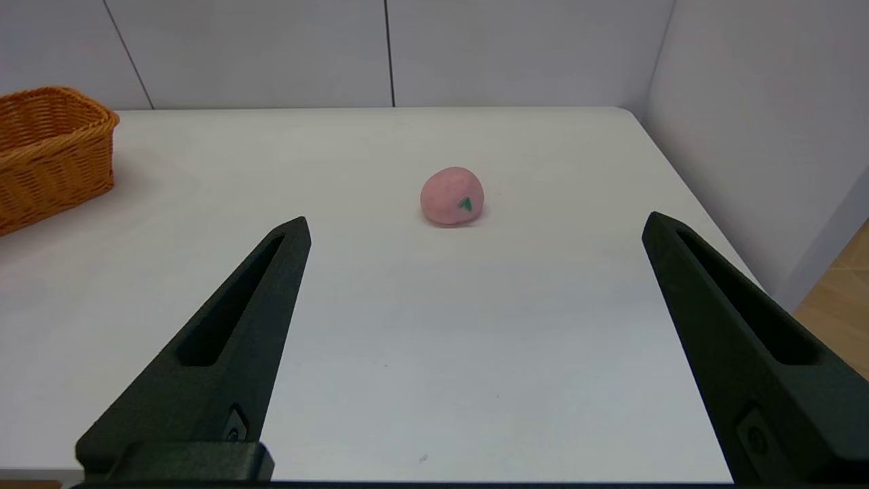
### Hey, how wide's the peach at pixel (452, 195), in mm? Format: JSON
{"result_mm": 62}

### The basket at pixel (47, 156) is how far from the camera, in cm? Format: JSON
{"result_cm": 42.5}

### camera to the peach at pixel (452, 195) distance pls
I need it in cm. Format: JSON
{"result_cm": 40.9}

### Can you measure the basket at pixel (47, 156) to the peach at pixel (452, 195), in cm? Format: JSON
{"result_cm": 39.7}

